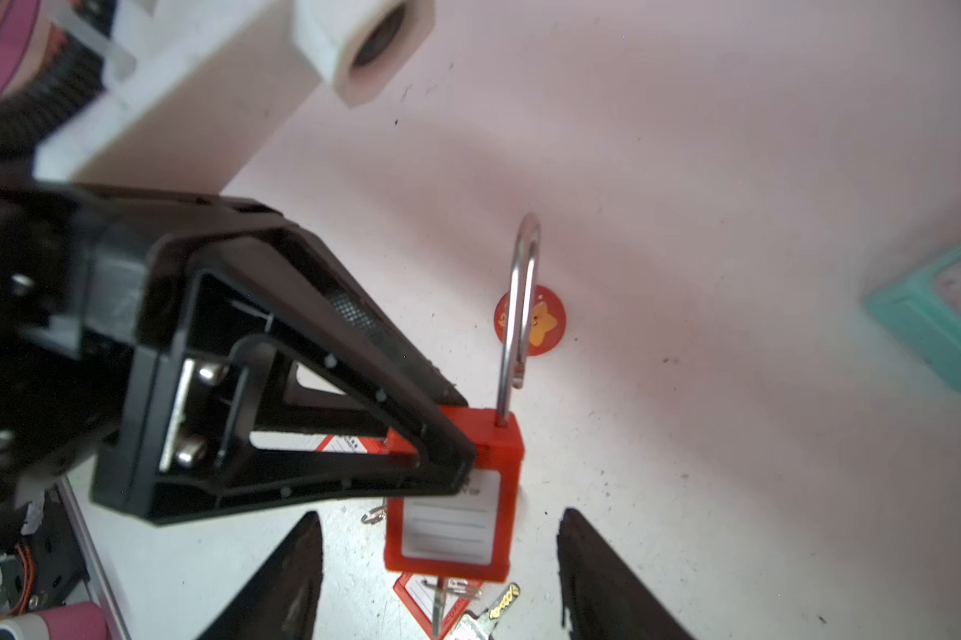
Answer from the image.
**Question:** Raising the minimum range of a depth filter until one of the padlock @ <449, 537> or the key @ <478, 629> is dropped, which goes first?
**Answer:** the padlock

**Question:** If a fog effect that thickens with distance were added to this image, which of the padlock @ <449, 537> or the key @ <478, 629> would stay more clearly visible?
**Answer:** the padlock

